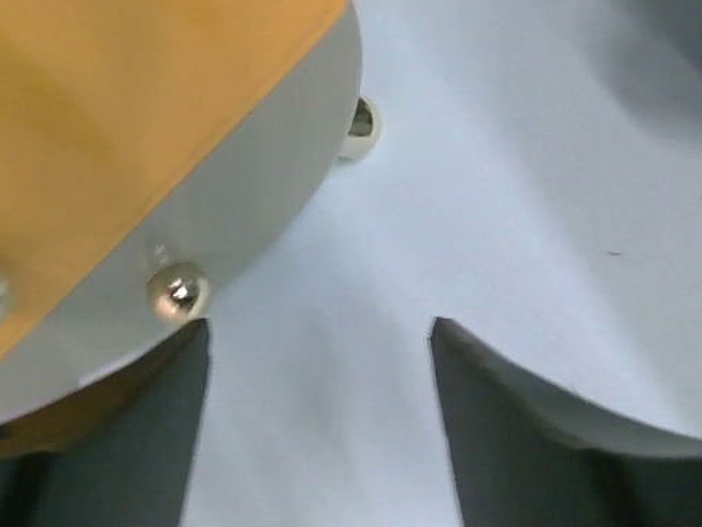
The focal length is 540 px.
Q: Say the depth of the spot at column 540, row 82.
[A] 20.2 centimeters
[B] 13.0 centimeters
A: A
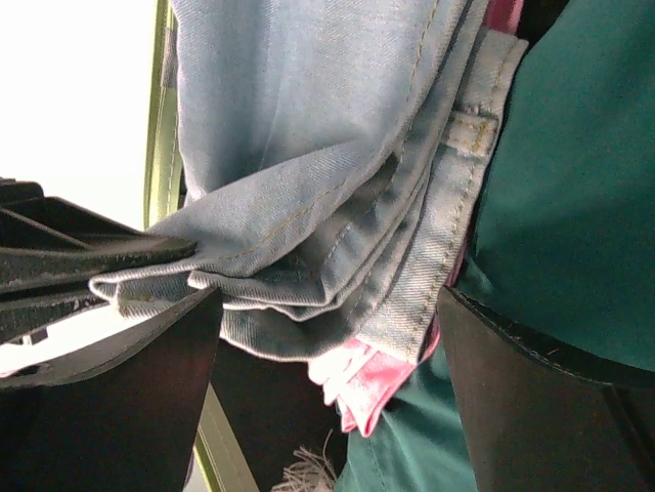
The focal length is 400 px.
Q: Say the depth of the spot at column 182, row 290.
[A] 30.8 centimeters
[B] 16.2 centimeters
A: B
